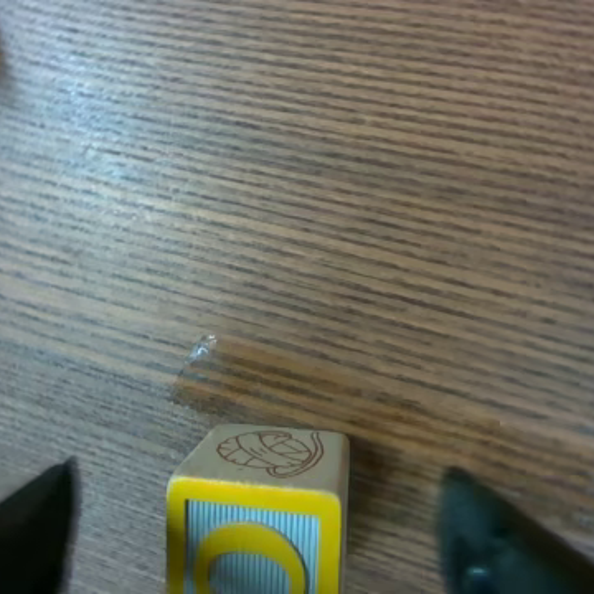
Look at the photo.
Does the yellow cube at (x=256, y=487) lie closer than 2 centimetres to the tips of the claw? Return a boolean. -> True
